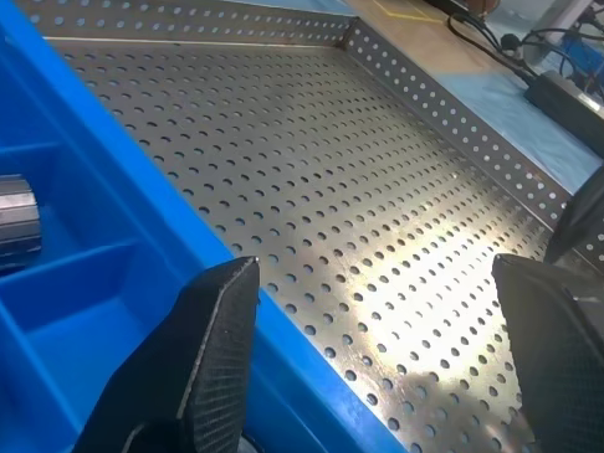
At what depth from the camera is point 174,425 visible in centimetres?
6.0

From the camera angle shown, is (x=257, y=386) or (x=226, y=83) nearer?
(x=257, y=386)

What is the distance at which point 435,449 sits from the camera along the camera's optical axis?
0.732ft

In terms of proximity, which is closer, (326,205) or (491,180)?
(326,205)

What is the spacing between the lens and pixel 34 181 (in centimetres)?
20.1

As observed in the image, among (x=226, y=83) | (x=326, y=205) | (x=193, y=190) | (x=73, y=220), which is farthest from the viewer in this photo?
(x=226, y=83)

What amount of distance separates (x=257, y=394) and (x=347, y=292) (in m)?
0.119

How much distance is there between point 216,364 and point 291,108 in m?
0.348

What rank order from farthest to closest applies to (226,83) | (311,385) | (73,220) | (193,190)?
(226,83) > (193,190) > (73,220) > (311,385)

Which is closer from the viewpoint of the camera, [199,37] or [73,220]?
[73,220]

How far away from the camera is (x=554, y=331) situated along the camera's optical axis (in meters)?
0.076

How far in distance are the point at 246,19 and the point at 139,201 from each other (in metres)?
0.304

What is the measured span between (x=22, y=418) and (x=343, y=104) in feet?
1.215

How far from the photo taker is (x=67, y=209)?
8.07 inches

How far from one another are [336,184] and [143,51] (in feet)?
0.559

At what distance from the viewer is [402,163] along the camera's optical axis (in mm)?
421

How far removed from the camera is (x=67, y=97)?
0.196 m

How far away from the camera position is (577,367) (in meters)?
0.069

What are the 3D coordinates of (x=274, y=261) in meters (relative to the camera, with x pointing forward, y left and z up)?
(0.266, 0.015, -0.019)

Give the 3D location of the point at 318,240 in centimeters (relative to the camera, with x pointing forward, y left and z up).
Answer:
(29.3, -1.0, -0.9)

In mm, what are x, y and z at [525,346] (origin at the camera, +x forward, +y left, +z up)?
(87, -41, -22)

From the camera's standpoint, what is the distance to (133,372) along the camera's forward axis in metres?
0.068
